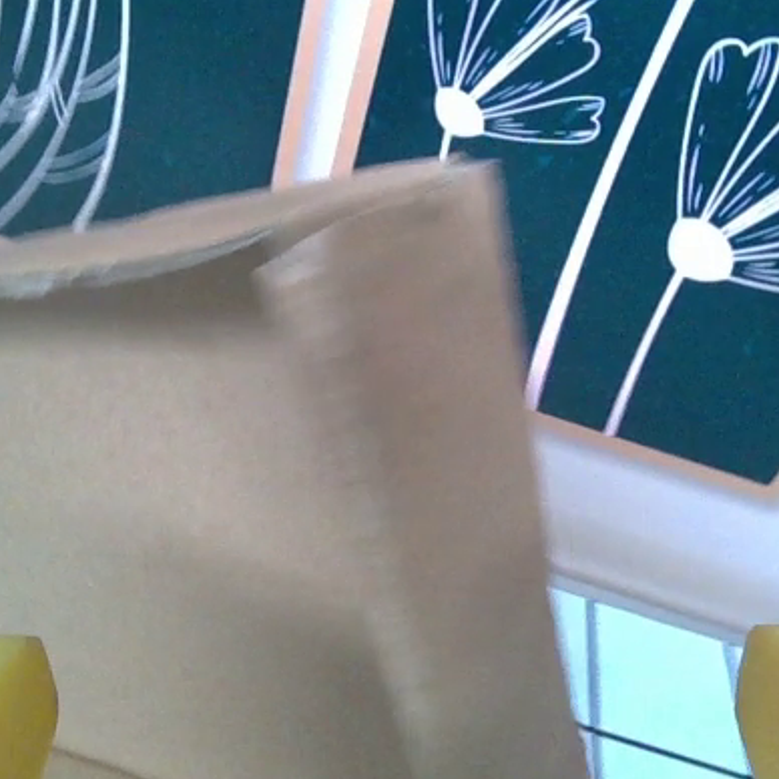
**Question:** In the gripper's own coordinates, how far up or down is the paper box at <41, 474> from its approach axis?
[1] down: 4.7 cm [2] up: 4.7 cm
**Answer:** [1] down: 4.7 cm

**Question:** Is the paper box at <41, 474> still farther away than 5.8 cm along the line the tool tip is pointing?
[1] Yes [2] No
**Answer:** [1] Yes

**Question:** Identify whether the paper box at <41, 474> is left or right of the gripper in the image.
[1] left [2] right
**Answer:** [1] left

